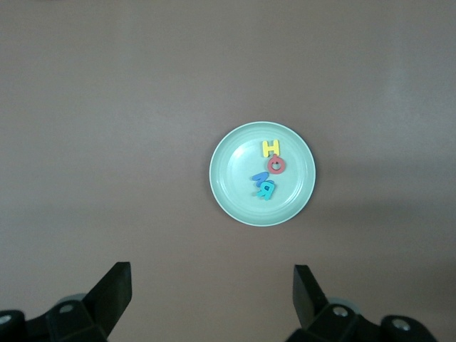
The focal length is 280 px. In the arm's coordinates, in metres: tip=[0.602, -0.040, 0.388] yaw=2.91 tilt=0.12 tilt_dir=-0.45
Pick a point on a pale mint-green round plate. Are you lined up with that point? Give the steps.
Pale mint-green round plate: pixel (238, 159)
Going straight down, the gripper lands at: (247, 192)
Error right in the picture ≈ -0.018 m
Error up in the picture ≈ 0.066 m
Picture right, in the arm's axes = (cos(yaw), sin(yaw)) = (cos(2.91), sin(2.91)) = (-0.973, 0.230)
Picture up, in the arm's axes = (-sin(yaw), cos(yaw)) = (-0.230, -0.973)
Move = error right * picture right + error up * picture up = -0.018 * (-0.973, 0.230) + 0.066 * (-0.230, -0.973) = (0.002, -0.068) m
Goal = tip + move = (0.602, -0.040) + (0.002, -0.068) = (0.604, -0.108) m
Distance to move = sqrt(0.002^2 + (-0.068)^2) = 0.068 m
Lined up (within 0.02 m)? 0.068 >= 0.02, so no
